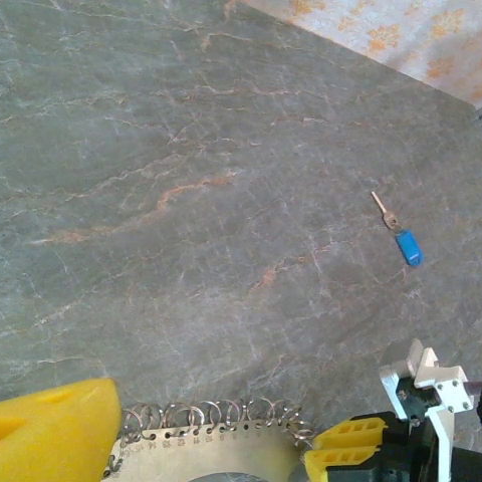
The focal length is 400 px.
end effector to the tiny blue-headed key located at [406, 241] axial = 37.3 cm
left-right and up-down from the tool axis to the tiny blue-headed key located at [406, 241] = 13.3 cm to the right, 14.1 cm down
